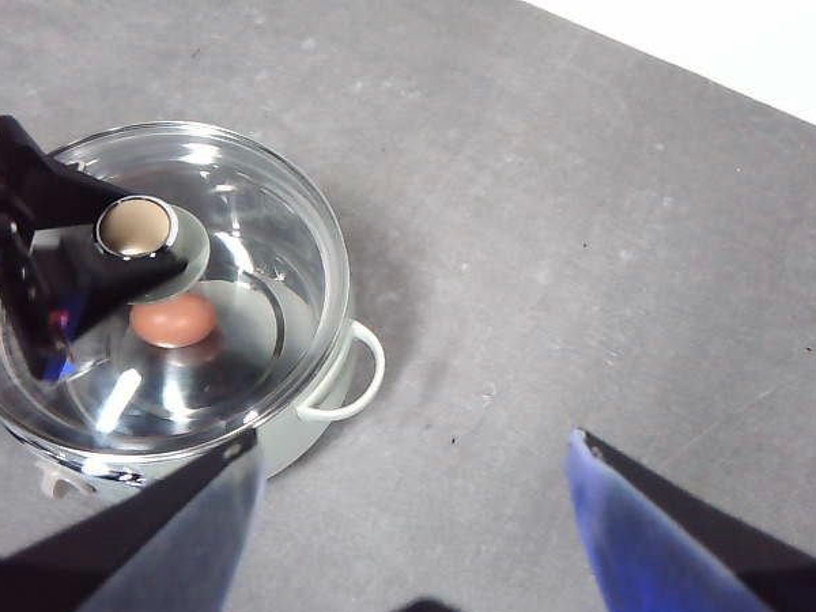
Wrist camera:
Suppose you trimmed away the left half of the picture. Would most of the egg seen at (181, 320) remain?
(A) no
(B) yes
A

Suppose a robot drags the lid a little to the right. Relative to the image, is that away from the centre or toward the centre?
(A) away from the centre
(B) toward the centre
B

